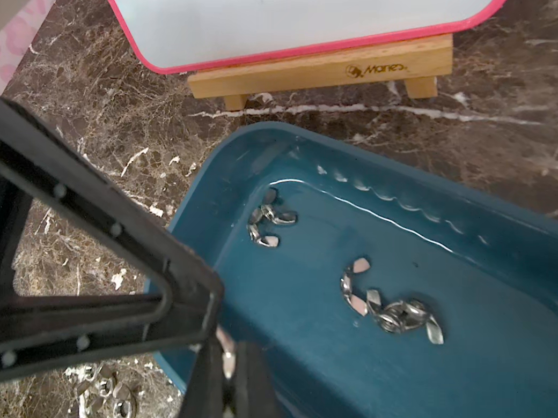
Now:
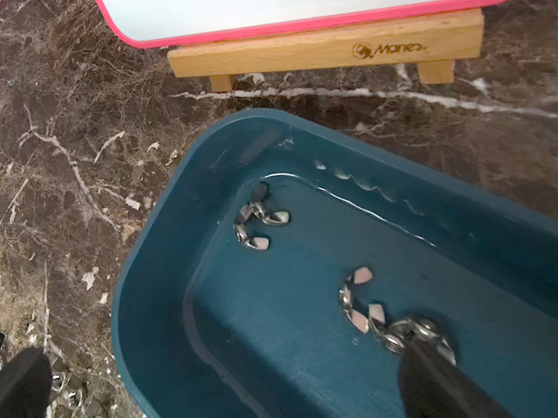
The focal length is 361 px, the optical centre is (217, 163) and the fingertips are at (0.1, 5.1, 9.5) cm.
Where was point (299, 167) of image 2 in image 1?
[304, 173]
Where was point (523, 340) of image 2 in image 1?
[501, 315]
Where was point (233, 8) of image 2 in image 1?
[243, 38]
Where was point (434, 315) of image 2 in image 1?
[424, 297]
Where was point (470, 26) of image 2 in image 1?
[441, 49]
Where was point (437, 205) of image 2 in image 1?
[424, 201]
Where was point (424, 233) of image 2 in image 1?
[413, 227]
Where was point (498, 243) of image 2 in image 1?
[478, 232]
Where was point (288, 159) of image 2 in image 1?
[295, 167]
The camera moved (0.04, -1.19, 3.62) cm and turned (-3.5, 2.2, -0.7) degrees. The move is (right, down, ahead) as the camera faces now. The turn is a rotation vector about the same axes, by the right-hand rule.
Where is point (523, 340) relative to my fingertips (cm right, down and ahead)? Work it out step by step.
Match in image 1: (501, 315)
Lens distortion: small
Without the rotation = (501, 315) rotated by (3.5, -2.2, 0.7) degrees = (471, 289)
Parallax in x = 471 - 523 = -52 px
Pixels from centre = 471 - 217 = 254 px
Depth = (focal length * move right - pixels from centre * move ahead) / parallax = (361 * 0.04 - 254 * 3.62) / (-52) = (14.44 - 919.48) / (-52) = -905.04 / (-52) = 17.4 cm
Right of the camera ≈ 14.8 cm
Down from the camera ≈ 8.0 cm
Offset = (right, down, depth) - fingertips = (14.8, 8.0, 17.4) - (0.1, 5.1, 9.5) = (14.7, 2.9, 7.9) cm
Would the fingertips close on that exact spot? no
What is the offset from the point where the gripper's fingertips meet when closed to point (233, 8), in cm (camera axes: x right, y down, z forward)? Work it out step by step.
Match in image 1: (243, 38)
Lens distortion: small
Without the rotation = (243, 38) rotated by (3.5, -2.2, 0.7) degrees = (231, 13)
Parallax in y = 13 - 8 = 5 px, too small to triangulate
Depth ≈ 24.0 cm
Right of the camera ≈ 1.0 cm
Down from the camera ≈ -9.6 cm
Offset = (right, down, depth) - fingertips = (1.0, -9.6, 24.0) - (0.1, 5.1, 9.5) = (0.9, -14.7, 14.5) cm
Would the fingertips close on that exact spot? no
